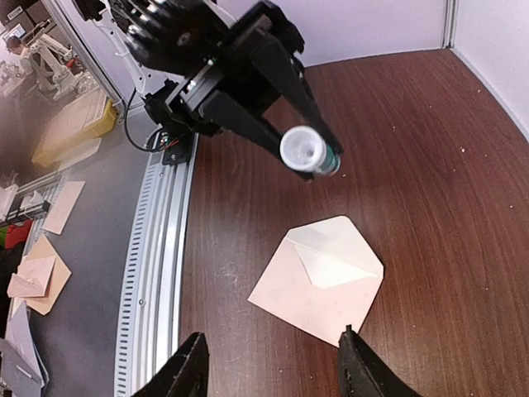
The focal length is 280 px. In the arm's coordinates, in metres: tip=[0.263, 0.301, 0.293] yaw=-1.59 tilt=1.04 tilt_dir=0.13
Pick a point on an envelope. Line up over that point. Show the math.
Envelope: at (320, 281)
Spot straight below the gripper: (325, 358)
Error right in the picture ≈ 0.000 m
Error up in the picture ≈ 0.109 m
Picture right, in the arm's axes = (cos(yaw), sin(yaw)) = (cos(-1.59), sin(-1.59)) = (-0.019, -1.000)
Picture up, in the arm's axes = (-sin(yaw), cos(yaw)) = (1.000, -0.019)
Move = error right × picture right + error up × picture up = 0.000 × (-0.019, -1.000) + 0.109 × (1.000, -0.019) = (0.109, -0.002) m
Goal = tip + move = (0.263, 0.301) + (0.109, -0.002) = (0.372, 0.299) m
Length of the move = √(0.109² + (-0.002)²) = 0.109 m
Lined up before moving (within 0.02 m)? 0.109 ≥ 0.02, so no
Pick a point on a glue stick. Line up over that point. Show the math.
Glue stick: at (306, 153)
Spot straight below the gripper: (325, 358)
Error right in the picture ≈ 0.018 m (measured parallel to the ground, though from here the point appears left of the landing spot)
Error up in the picture ≈ 0.085 m
Picture right, in the arm's axes = (cos(yaw), sin(yaw)) = (cos(-1.59), sin(-1.59)) = (-0.019, -1.000)
Picture up, in the arm's axes = (-sin(yaw), cos(yaw)) = (1.000, -0.019)
Move = error right × picture right + error up × picture up = 0.018 × (-0.019, -1.000) + 0.085 × (1.000, -0.019) = (0.085, -0.020) m
Goal = tip + move = (0.263, 0.301) + (0.085, -0.020) = (0.348, 0.281) m
Length of the move = √(0.085² + (-0.020)²) = 0.087 m
Lined up before moving (within 0.02 m)? 0.087 ≥ 0.02, so no
